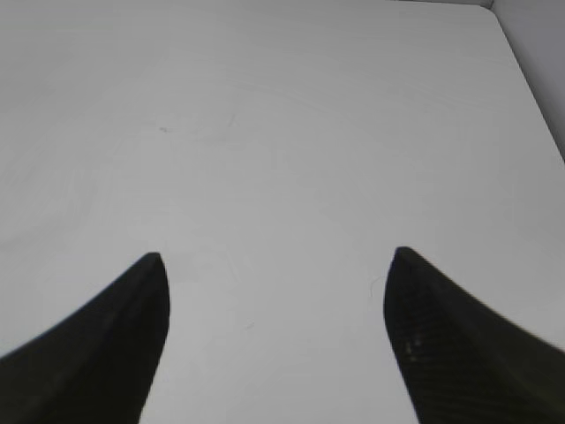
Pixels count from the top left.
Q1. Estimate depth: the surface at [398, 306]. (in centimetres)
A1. The surface at [398, 306] lies at roughly 11.2 cm from the camera.

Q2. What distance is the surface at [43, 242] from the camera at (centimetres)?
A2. Along the camera's viewing axis, the surface at [43, 242] is 36.3 cm out.

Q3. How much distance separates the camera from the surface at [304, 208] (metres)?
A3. From the viewpoint of this photo, the surface at [304, 208] is 0.392 m away.

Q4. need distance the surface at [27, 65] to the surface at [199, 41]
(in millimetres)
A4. Taking depth into account, the surface at [27, 65] and the surface at [199, 41] are 197 mm apart.

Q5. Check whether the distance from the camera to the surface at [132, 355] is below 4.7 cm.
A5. no

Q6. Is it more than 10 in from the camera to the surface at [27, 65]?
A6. yes

